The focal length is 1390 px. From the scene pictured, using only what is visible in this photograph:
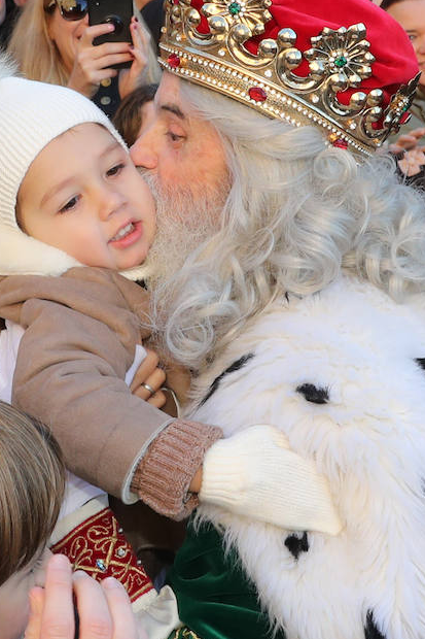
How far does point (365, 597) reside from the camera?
71.2 inches

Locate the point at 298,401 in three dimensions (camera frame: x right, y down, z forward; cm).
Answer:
(12, 11, 192)

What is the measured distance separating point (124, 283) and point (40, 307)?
20cm

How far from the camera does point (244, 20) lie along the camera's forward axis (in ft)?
7.29

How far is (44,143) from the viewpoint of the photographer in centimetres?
235

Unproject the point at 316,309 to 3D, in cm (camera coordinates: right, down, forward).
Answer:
(15, -1, 207)

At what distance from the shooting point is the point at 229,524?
75.7 inches

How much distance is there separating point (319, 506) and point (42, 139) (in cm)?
87

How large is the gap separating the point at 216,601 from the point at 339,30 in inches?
36.7

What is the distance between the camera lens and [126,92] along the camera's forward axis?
164 inches

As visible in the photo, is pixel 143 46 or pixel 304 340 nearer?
pixel 304 340

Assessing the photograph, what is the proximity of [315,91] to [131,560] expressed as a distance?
2.60 feet

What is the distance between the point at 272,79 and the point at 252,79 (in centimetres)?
3

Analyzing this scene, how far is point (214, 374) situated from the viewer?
2113 mm

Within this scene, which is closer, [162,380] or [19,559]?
[19,559]

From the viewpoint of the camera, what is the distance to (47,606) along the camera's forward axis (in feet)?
4.64

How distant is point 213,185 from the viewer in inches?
89.0

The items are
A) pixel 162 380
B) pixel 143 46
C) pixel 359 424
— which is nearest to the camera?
pixel 359 424

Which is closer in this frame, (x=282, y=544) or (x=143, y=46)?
(x=282, y=544)

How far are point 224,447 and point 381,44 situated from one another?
2.53 feet

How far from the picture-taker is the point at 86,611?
4.69ft

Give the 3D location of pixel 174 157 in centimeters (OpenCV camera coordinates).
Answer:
(-6, -27, 233)

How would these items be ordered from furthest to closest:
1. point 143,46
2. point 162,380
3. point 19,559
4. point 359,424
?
point 143,46 → point 162,380 → point 359,424 → point 19,559
